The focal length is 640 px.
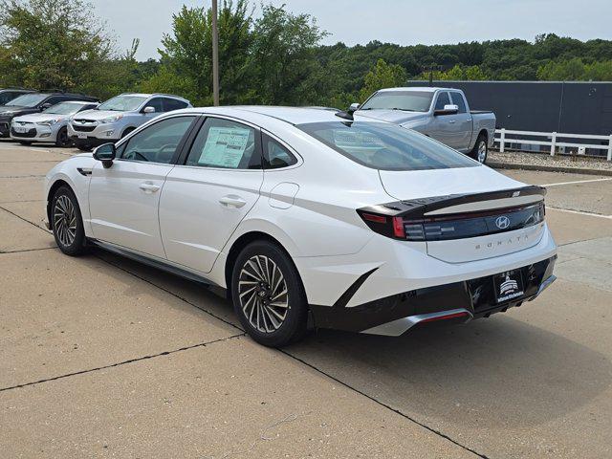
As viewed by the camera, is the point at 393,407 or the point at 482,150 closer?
the point at 393,407

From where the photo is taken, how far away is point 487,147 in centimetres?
1722

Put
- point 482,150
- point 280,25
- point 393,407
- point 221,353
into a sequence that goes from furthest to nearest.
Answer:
point 280,25 > point 482,150 > point 221,353 > point 393,407

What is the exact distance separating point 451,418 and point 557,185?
1199 centimetres

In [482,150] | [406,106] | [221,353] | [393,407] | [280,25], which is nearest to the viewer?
[393,407]

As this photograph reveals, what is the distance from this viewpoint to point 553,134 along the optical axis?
2095 cm

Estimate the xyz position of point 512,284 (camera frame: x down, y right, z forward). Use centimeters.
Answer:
(35, 130, 404)

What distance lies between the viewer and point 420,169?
14.1 feet

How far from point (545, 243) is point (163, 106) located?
49.5ft

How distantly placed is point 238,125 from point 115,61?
34.2m

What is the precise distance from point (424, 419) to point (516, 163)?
52.6ft

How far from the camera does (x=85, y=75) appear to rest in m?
33.4

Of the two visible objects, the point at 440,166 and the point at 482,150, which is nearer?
the point at 440,166

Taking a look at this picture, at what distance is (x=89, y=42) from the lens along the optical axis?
33.3 m

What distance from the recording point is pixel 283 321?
416 cm

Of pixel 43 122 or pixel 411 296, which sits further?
pixel 43 122

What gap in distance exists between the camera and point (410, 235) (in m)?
3.62

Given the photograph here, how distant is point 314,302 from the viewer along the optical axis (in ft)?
13.0

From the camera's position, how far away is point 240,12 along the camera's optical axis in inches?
1271

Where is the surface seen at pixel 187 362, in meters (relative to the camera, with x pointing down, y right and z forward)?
(0.84, -0.75, 4.04)

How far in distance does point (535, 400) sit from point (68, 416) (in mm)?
2615

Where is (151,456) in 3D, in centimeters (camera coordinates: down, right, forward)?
(106, -72, 299)

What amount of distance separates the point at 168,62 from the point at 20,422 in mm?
32538
